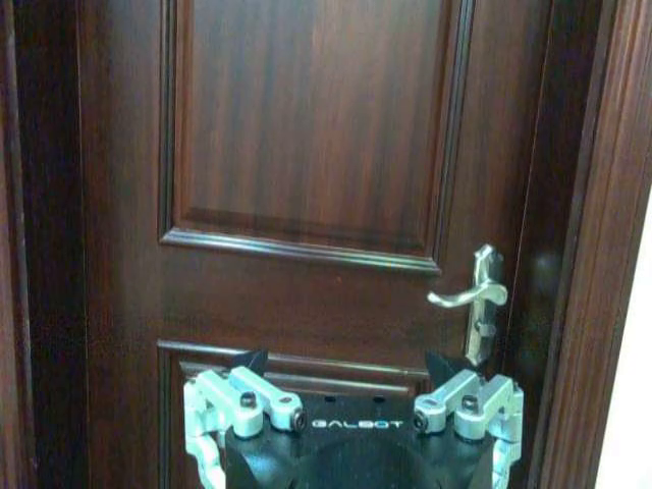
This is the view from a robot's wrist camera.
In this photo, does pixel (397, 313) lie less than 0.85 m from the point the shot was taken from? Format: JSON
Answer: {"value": true}
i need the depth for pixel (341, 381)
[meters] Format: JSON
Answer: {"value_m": 0.550}
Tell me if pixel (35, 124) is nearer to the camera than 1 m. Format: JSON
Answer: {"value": true}
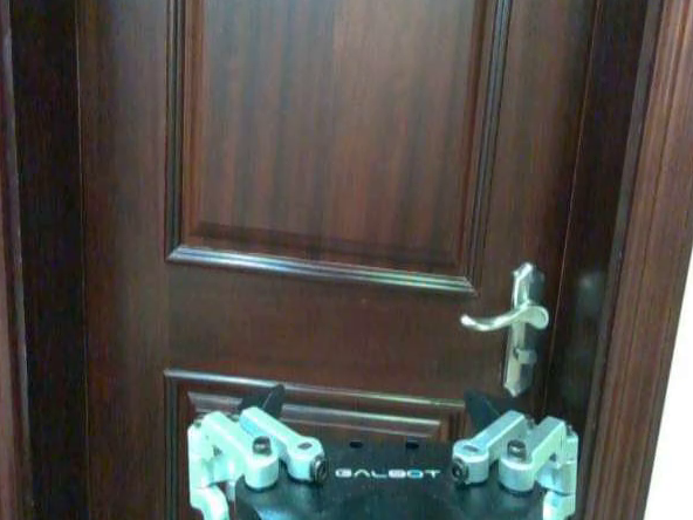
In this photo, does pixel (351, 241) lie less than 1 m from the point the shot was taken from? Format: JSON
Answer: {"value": true}
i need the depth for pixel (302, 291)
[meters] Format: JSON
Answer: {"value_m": 0.551}
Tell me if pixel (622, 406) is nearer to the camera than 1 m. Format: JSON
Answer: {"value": true}
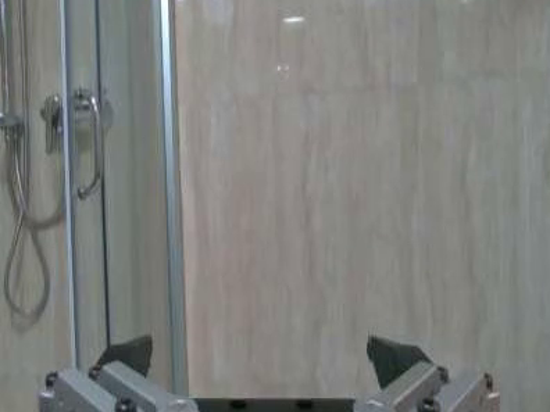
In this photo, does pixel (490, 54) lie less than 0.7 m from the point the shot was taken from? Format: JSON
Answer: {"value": false}
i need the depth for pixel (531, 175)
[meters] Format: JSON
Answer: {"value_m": 1.178}
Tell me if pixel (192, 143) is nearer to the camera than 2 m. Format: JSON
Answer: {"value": true}
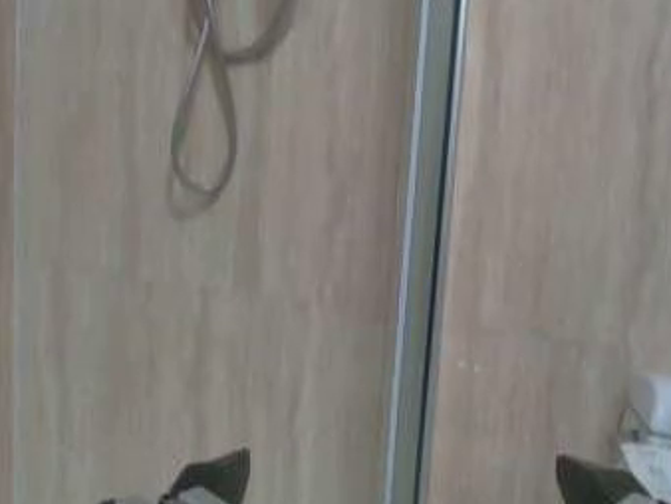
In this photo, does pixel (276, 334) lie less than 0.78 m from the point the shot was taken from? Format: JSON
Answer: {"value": false}
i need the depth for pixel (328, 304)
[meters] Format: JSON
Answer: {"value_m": 1.263}
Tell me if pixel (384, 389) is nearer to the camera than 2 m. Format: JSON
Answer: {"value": true}
